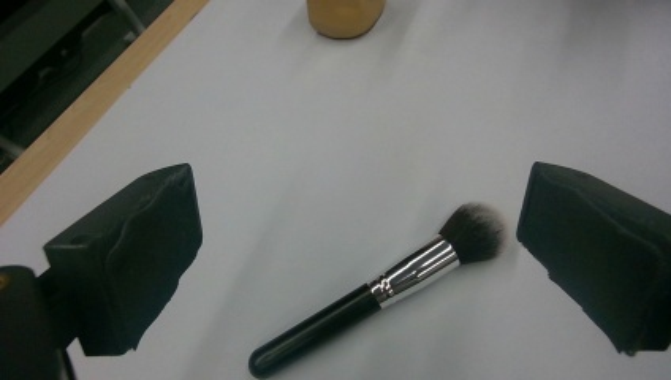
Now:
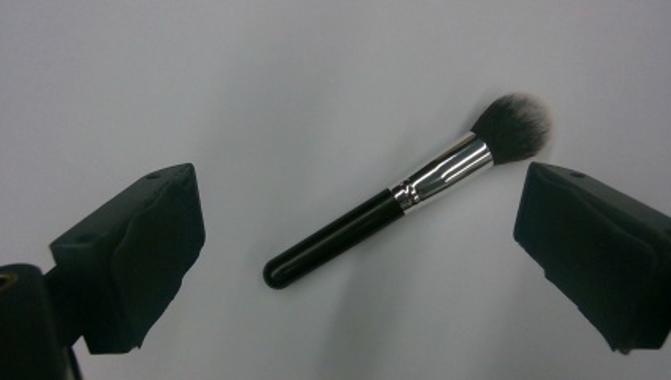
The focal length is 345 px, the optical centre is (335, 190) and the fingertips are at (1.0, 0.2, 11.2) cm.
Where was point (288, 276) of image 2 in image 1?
[271, 364]
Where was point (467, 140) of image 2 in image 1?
[435, 240]
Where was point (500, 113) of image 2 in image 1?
[460, 217]
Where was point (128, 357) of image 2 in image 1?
out of view
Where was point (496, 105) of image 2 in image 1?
[456, 212]
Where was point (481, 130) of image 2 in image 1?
[447, 232]
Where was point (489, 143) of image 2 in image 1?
[454, 243]
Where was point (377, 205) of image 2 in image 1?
[354, 298]
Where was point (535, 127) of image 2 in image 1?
[489, 227]
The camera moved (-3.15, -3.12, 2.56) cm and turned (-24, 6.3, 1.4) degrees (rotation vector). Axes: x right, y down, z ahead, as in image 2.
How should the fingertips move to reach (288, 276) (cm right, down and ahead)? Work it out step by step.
In image 1: (271, 364)
Lens distortion: small
With the camera's turn undone = (271, 364) rotated by (24, -6.3, -1.4) degrees = (242, 210)
Shift in y = 210 - 276 = -66 px
Pixels from centre = 210 - 190 = 20 px
Depth = (focal length · move down - pixels from centre · move ahead) / shift = (345 · (-3.12) - 20 · 2.56) / (-66) = (-1076.4 - 51.2) / (-66) = -1127.6 / (-66) = 17.1 cm
Right of the camera = (x - centre x) · depth / focal length = (288 - 335) · 17.1 / 345 = -2.3 cm
Down from the camera = (y - centre y) · depth / focal length = (276 - 190) · 17.1 / 345 = 4.3 cm
From the fingertips = (right, down, depth) - fingertips = (-2.3, 4.3, 17.1) - (1.0, 0.2, 11.2) = (-3.3, 4.1, 5.9) cm
Between the fingers? no
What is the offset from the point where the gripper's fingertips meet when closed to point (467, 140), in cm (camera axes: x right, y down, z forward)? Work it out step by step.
In image 1: (435, 240)
Lens distortion: small
With the camera's turn undone = (435, 240) rotated by (24, -6.3, -1.4) degrees = (396, 91)
Shift in x = 396 - 467 = -71 px
Pixels from centre = 396 - 335 = 61 px
Depth = (focal length · move right - pixels from centre · move ahead) / shift = (345 · (-3.15) - 61 · 2.56) / (-71) = (-1086.75 - 156.16) / (-71) = -1242.91 / (-71) = 17.5 cm
Right of the camera = (x - centre x) · depth / focal length = (467 - 335) · 17.5 / 345 = 6.7 cm
Down from the camera = (y - centre y) · depth / focal length = (140 - 190) · 17.5 / 345 = -2.5 cm
From the fingertips = (right, down, depth) - fingertips = (6.7, -2.5, 17.5) - (1.0, 0.2, 11.2) = (5.7, -2.7, 6.3) cm
Between the fingers? no
